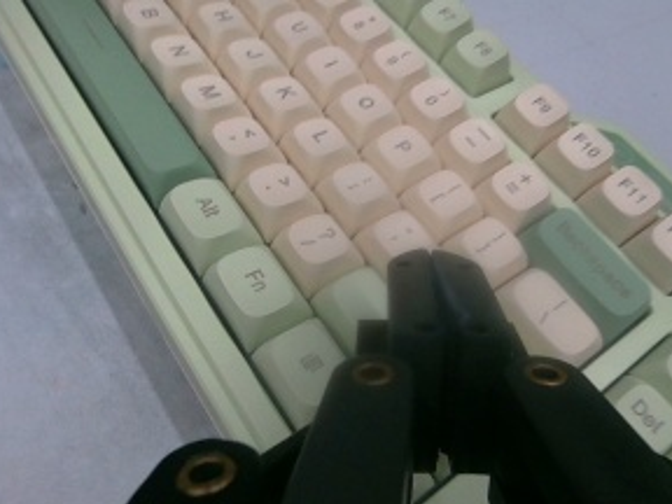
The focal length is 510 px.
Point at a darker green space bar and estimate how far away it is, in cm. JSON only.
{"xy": [162, 155], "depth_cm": 12.9}
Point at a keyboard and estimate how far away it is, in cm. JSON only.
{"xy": [297, 138], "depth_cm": 13.8}
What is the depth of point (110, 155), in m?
0.13
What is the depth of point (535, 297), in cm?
12.5
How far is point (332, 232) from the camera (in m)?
0.12
